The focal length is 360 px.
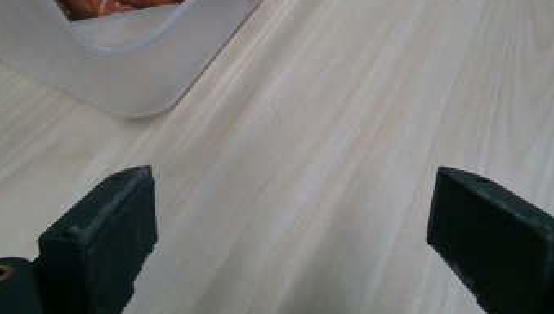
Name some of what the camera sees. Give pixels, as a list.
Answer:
- clear plastic container (128, 90)

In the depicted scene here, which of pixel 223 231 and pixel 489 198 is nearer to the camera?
pixel 489 198

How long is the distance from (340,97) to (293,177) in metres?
0.052

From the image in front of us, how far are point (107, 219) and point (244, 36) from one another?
0.153m

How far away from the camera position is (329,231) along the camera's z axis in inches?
5.67

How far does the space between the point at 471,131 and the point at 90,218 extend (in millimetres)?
169

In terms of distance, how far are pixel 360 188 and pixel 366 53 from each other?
8.3 cm

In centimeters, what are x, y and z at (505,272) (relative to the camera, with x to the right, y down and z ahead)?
(4.6, 2.3, 7.3)

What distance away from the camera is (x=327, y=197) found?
152 mm

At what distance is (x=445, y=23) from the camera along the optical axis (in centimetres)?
21.2

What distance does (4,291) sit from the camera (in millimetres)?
55

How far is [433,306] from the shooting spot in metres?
0.132

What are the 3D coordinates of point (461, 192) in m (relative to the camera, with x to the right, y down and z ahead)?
(0.043, 0.008, 0.085)

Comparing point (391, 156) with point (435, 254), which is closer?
point (435, 254)

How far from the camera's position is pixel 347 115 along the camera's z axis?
175 millimetres

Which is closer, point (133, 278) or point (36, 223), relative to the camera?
point (133, 278)

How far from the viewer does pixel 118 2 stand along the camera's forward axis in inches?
7.49

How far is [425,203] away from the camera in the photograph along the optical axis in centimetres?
15.3
